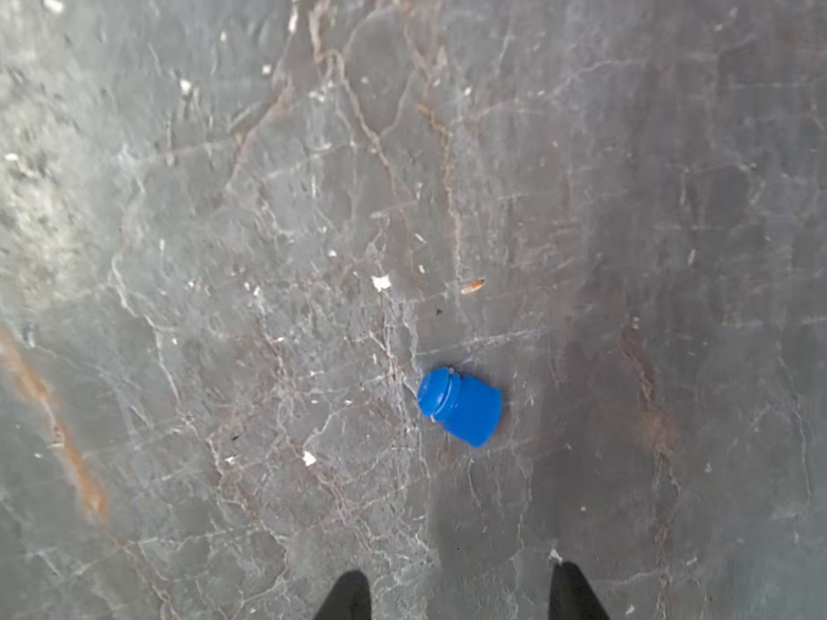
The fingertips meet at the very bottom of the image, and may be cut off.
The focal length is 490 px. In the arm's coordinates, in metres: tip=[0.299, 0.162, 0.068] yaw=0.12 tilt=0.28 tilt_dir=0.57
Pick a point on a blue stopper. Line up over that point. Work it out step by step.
Blue stopper: pixel (460, 402)
Where the gripper would land: (406, 443)
Gap right in the picture ≈ 0.016 m
Gap up in the picture ≈ 0.013 m
Picture right, in the arm's axes = (cos(yaw), sin(yaw)) = (cos(0.12), sin(0.12)) = (0.993, 0.120)
Picture up, in the arm's axes = (-sin(yaw), cos(yaw)) = (-0.120, 0.993)
Move = gap right × picture right + gap up × picture up = 0.016 × (0.993, 0.120) + 0.013 × (-0.120, 0.993) = (0.014, 0.015) m
New position = tip + move = (0.299, 0.162) + (0.014, 0.015) = (0.313, 0.177) m
Distance to move = √(0.014² + 0.015²) = 0.021 m
Lined up already (within 0.02 m)? 0.021 ≥ 0.02, so no
